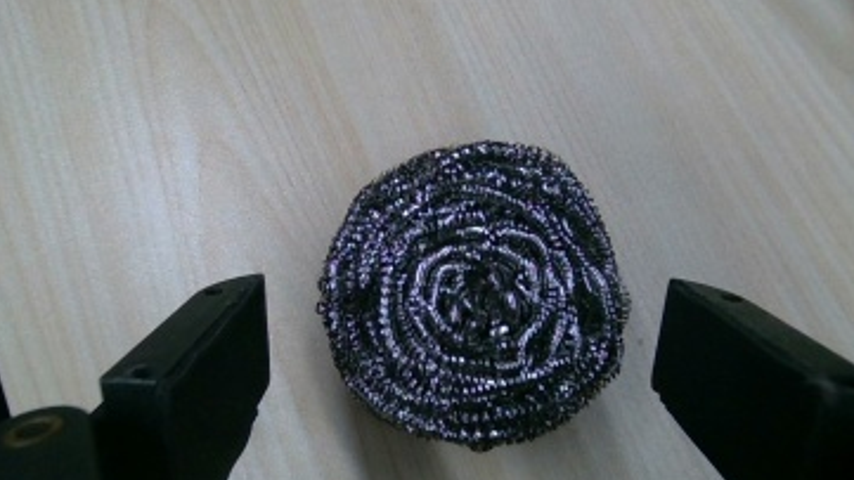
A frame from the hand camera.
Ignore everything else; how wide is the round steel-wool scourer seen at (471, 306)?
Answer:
A gripper closing on the round steel-wool scourer seen at (471, 306) needs an opening of about 53 mm.
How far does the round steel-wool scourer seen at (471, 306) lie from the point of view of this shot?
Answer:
The round steel-wool scourer seen at (471, 306) appears at a camera distance of 89 mm.
